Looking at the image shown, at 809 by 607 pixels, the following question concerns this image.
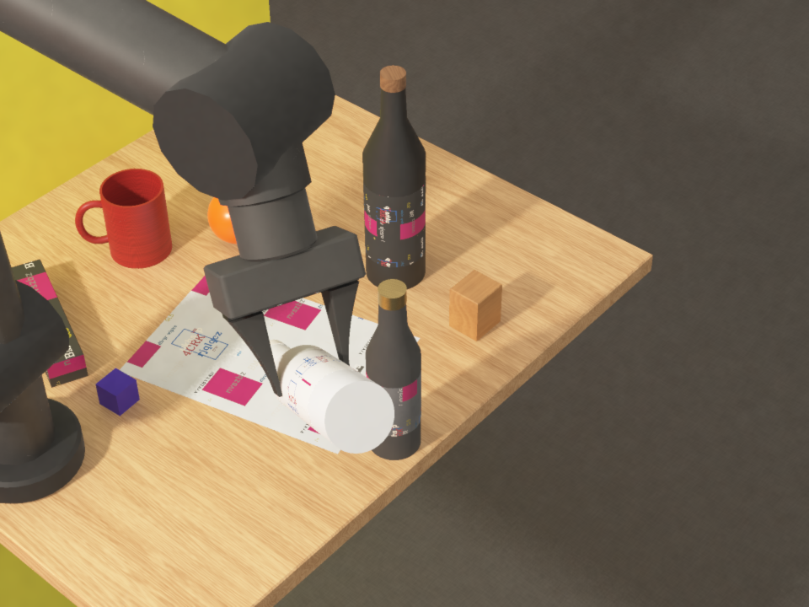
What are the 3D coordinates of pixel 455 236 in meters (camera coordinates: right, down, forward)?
(0.067, -0.088, 1.975)

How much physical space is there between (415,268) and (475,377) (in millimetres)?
180

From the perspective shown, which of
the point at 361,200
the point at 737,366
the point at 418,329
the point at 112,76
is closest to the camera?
the point at 112,76

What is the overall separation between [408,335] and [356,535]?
47.29 inches

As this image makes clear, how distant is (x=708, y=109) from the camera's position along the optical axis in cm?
369.5

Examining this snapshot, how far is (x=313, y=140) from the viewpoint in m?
2.134

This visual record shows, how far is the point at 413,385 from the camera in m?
1.620

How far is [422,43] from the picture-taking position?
3.921m

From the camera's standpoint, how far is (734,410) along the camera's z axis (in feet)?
9.661

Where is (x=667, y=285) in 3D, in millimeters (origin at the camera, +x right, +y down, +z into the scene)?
(560, -39, 3218)

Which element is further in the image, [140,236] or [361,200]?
[361,200]

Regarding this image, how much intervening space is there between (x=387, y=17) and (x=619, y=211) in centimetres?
98.2

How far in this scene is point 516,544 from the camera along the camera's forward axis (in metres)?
2.706

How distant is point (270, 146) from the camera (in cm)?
119.7

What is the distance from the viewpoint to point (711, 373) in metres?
3.020

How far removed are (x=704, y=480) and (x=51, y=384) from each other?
1.447 m

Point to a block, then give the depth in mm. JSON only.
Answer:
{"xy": [117, 391], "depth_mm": 1723}
